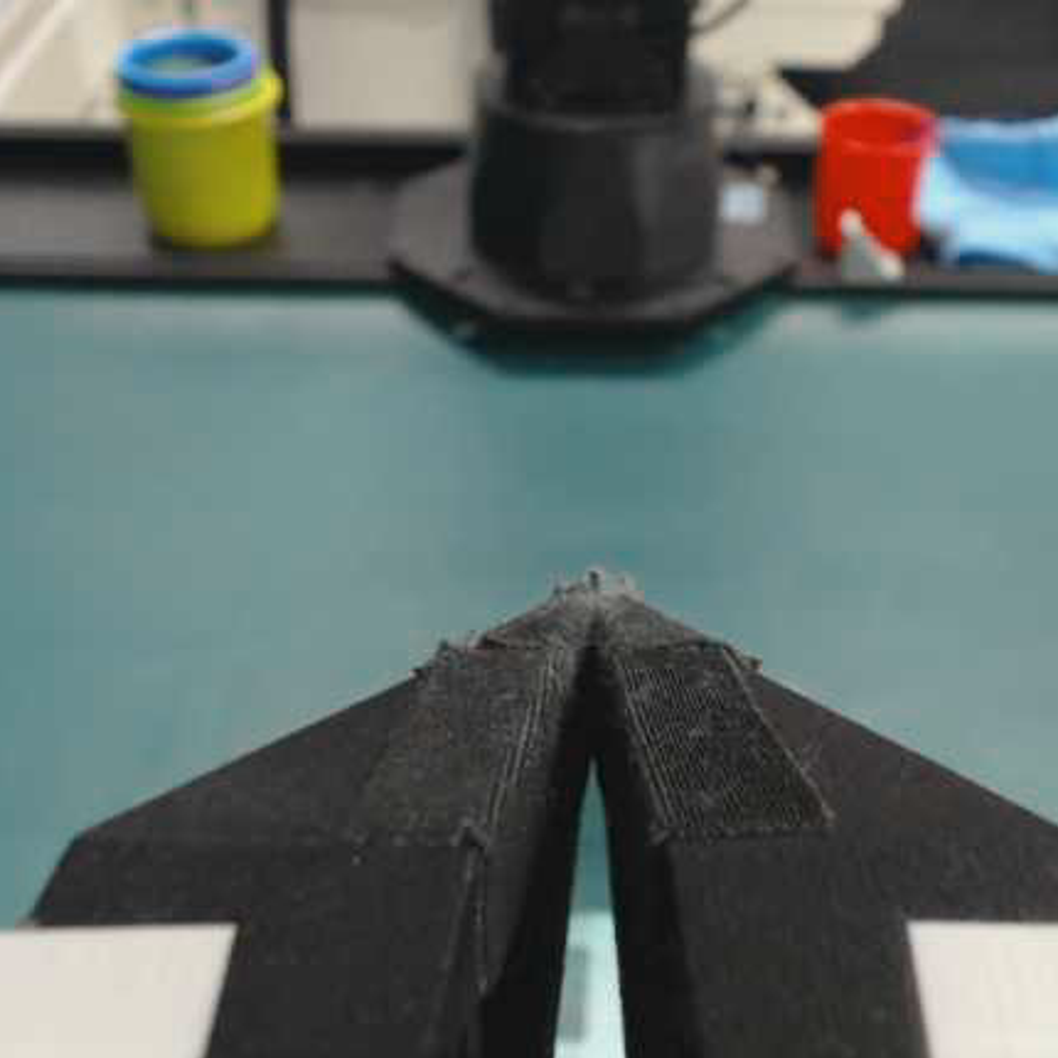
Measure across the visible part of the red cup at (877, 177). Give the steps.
Physical size ≈ 5.6 cm
Opposite edges: (815, 175), (918, 179)
Apparent size = √((918 − 815)² + (179 − 175)²) = 103 px
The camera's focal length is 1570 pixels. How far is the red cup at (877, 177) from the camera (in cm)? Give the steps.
Depth = focal length × physical size ÷ apparent size = 1570 × 5.6 ÷ 103 = 85.4 cm
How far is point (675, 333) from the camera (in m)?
0.793
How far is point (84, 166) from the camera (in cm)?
94.0
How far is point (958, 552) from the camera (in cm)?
65.9
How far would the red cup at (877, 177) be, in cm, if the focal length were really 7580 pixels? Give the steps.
Depth = focal length × physical size ÷ apparent size = 7580 × 5.6 ÷ 103 = 412.1 cm
